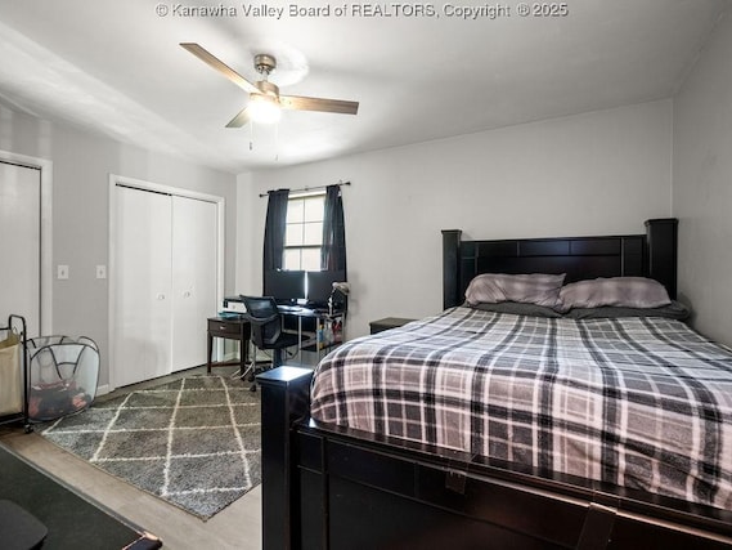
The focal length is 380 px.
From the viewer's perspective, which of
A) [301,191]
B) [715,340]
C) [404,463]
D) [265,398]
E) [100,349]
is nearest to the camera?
[404,463]

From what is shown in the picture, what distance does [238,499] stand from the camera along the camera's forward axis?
199cm

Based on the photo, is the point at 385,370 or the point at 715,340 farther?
the point at 715,340

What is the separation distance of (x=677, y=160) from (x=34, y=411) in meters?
4.95

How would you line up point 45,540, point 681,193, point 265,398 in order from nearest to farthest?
point 45,540, point 265,398, point 681,193

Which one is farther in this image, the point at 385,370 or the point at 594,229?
the point at 594,229

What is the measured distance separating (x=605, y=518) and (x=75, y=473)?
264 centimetres

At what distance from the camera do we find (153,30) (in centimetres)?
197

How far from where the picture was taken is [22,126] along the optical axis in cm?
295

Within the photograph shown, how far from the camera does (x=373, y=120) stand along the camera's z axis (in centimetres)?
313

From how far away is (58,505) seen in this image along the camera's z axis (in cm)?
54

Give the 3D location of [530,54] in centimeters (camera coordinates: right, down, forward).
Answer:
(95, -127, 220)

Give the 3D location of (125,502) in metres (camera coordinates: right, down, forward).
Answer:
(-1.23, 1.17, 1.93)

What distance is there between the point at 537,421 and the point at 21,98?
375 cm

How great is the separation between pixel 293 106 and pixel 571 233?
233cm

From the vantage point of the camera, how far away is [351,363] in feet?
4.59

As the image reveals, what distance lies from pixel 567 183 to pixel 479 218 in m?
0.74

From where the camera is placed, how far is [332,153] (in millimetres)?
4027

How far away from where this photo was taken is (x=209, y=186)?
14.9 feet

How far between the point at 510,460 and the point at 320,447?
2.02ft

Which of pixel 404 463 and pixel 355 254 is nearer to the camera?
pixel 404 463

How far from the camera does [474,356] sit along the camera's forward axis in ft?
4.36

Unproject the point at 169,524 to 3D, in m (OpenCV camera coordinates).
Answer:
(-0.93, 1.18, 1.79)
